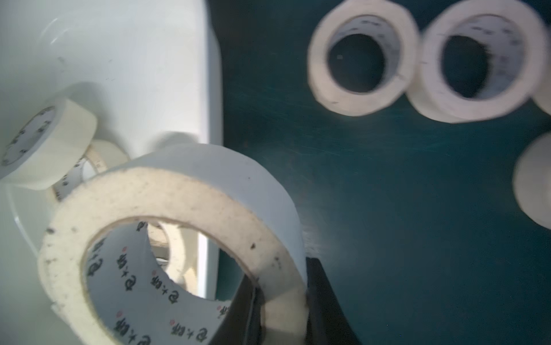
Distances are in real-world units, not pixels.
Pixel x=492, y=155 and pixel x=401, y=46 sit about 17.0 cm from each other.
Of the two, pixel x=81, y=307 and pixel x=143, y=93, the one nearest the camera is pixel x=81, y=307.
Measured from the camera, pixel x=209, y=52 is 19.2 cm away.
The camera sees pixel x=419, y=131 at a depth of 24.4 cm.
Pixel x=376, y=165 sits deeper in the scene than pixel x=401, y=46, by 4.6 cm.
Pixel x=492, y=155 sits 23.5 cm from the camera.
